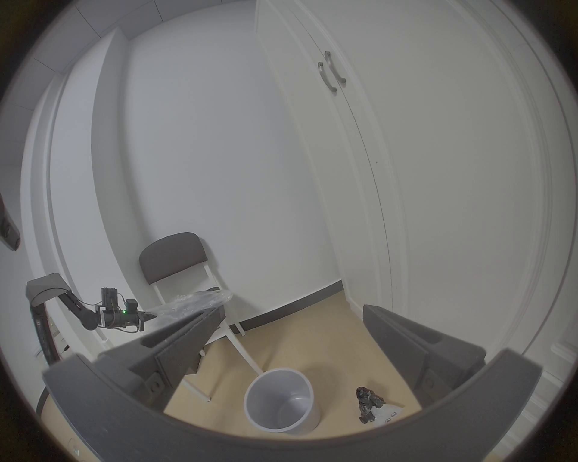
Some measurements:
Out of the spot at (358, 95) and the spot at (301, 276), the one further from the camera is the spot at (301, 276).
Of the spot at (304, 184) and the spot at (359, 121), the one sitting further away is the spot at (304, 184).
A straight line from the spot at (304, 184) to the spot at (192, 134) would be 73.9 cm long.
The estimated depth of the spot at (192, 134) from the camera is 72.7 cm.
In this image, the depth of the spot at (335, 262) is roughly 104.6 cm.
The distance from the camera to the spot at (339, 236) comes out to 67.1 cm.
